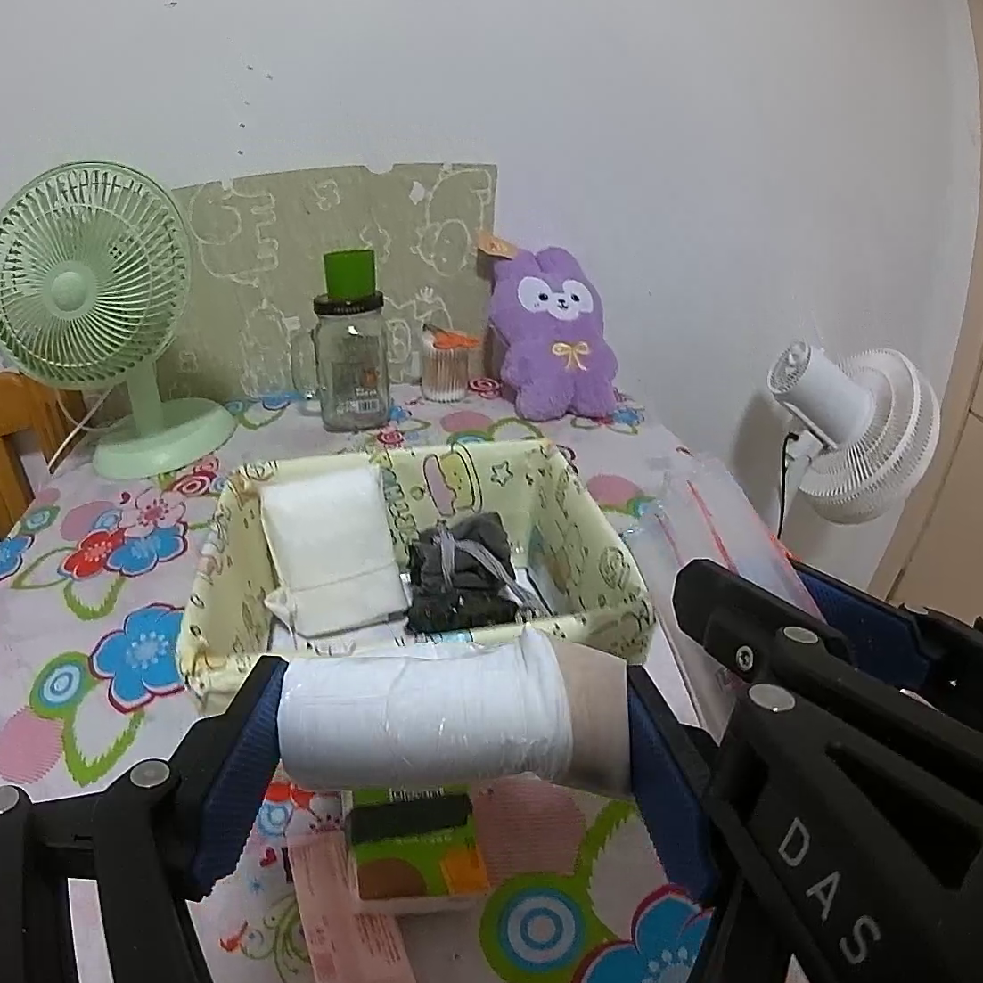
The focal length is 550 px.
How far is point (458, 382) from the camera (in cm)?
62.4
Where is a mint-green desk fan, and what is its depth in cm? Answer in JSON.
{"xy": [86, 302], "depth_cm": 35.5}
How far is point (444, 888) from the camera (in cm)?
17.6
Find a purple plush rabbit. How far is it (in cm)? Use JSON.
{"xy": [557, 338], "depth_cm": 56.1}
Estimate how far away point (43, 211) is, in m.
0.302
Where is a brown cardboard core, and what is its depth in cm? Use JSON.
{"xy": [434, 725], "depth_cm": 9.4}
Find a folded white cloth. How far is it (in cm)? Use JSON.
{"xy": [331, 543], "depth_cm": 29.3}
